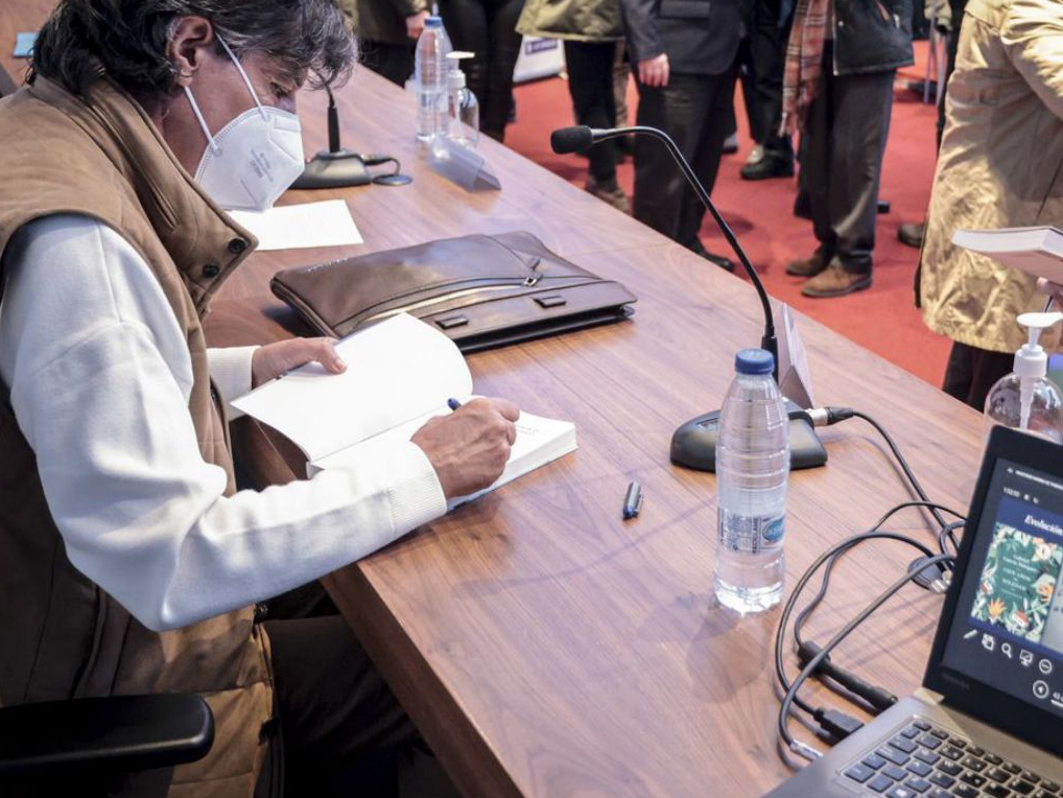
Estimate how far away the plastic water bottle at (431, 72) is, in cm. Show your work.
Edges: (432, 15), (428, 143)
Real size across the line of sight ≈ 30.0 cm
Size in the image = √((432 - 428)² + (143 - 15)²) = 128 px
Focal length ≈ 1370 px
Distance = focal length · real size / size in the image = 1370 · 30.0 / 128 = 321.1 cm
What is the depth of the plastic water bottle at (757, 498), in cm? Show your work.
Edges: (753, 348), (750, 614)
Real size across the line of sight ≈ 26.7 cm
Size in the image = √((753 - 750)² + (614 - 348)²) = 266 px
Distance = focal length · real size / size in the image = 1370 · 26.7 / 266 = 137.5 cm
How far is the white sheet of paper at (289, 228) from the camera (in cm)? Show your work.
Edges: (241, 226), (352, 217)
Real size across the line of sight ≈ 20.4 cm
Size in the image = √((352 - 241)² + (226 - 217)²) = 111 px
Distance = focal length · real size / size in the image = 1370 · 20.4 / 111 = 251.8 cm
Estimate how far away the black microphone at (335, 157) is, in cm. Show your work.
Edges: (329, 92), (329, 190)
Real size across the line of sight ≈ 20.0 cm
Size in the image = 190 - 92 = 98 px
Distance = focal length · real size / size in the image = 1370 · 20.0 / 98 = 279.6 cm
